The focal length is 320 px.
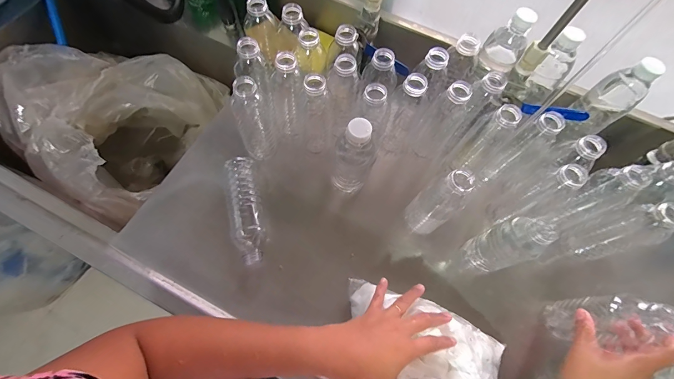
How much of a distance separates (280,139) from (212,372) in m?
0.391

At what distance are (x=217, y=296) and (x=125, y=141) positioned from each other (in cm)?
68.2

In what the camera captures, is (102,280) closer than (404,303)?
No

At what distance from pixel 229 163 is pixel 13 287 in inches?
44.90

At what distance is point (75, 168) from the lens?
60.7 cm

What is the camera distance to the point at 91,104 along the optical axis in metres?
0.672

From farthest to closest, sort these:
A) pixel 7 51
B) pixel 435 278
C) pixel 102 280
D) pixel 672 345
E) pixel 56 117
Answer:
pixel 102 280, pixel 7 51, pixel 56 117, pixel 435 278, pixel 672 345

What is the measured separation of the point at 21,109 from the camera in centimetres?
67.5

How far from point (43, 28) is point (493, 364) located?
1.192 m

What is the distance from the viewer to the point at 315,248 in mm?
528

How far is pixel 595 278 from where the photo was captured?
528 mm

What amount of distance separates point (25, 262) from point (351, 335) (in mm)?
1265

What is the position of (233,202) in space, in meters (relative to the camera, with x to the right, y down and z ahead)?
(-0.165, 0.021, 0.501)

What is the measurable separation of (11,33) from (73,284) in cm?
101.0

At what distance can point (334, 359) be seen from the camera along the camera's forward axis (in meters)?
0.327

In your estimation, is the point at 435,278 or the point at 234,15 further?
the point at 234,15

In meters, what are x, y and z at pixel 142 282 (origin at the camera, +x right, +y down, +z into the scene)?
(-0.299, 0.144, 0.480)

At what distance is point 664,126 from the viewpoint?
534 millimetres

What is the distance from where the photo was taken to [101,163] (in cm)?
61.7

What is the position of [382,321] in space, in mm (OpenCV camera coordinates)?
(53, 156, 376)

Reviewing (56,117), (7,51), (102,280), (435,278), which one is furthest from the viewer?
(102,280)

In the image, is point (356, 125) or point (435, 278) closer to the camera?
point (356, 125)

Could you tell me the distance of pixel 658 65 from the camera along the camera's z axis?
17.07 inches
